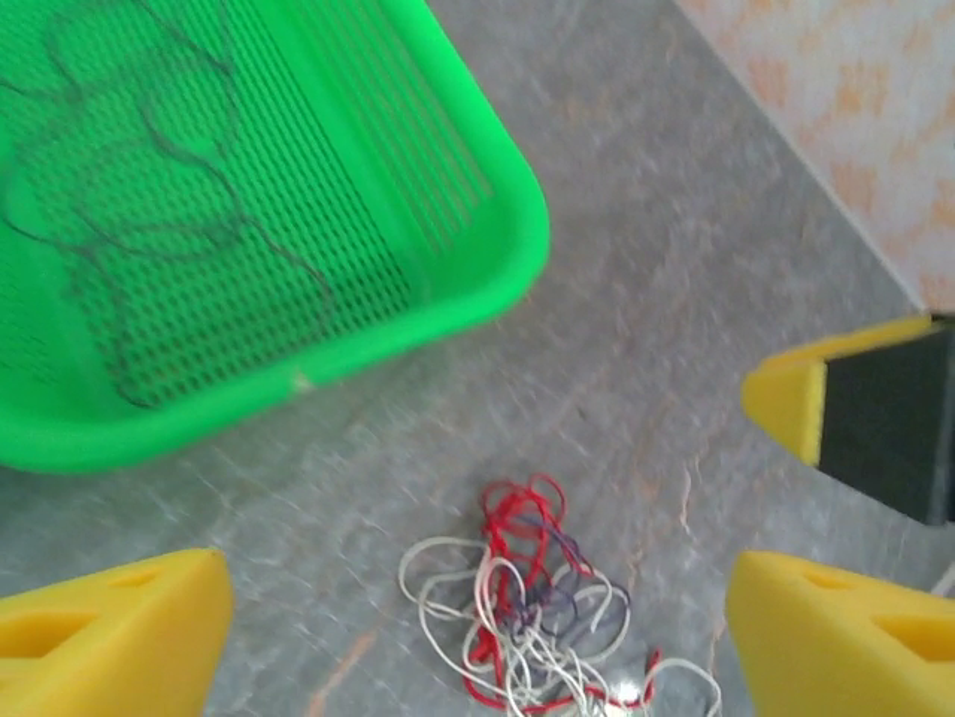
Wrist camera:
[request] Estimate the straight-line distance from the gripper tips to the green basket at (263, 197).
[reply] 31.4cm.
